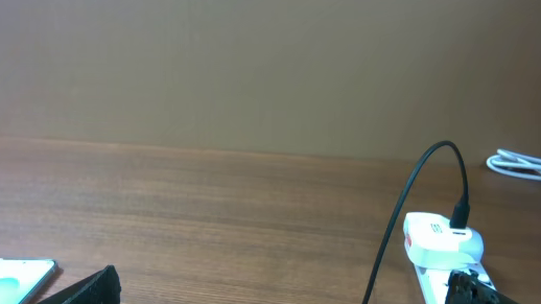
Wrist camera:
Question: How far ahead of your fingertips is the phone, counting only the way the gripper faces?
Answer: 16.7 centimeters

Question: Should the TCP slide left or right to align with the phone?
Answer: left

